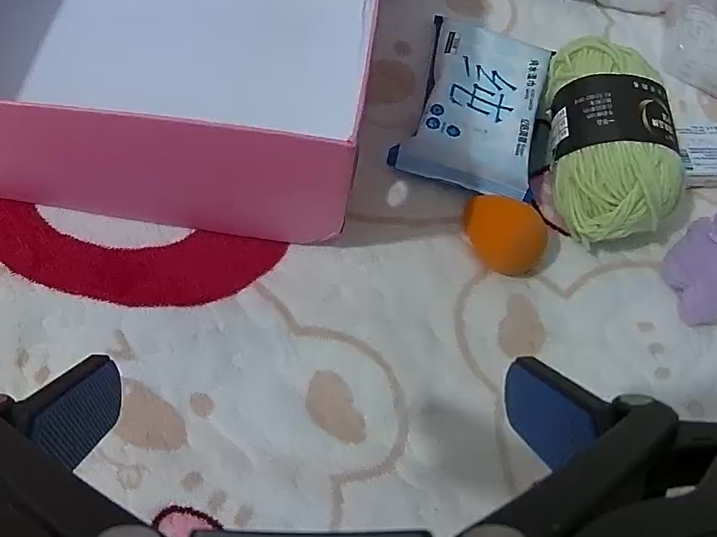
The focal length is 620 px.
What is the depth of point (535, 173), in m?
0.347
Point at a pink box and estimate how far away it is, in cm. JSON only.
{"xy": [140, 32], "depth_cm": 39.5}
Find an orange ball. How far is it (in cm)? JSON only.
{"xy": [509, 235], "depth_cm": 31.6}
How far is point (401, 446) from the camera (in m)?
0.289
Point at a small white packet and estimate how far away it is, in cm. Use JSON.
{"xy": [713, 56], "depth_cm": 37.7}
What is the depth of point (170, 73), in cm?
38.2
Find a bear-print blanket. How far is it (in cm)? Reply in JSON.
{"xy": [302, 388], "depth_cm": 30.1}
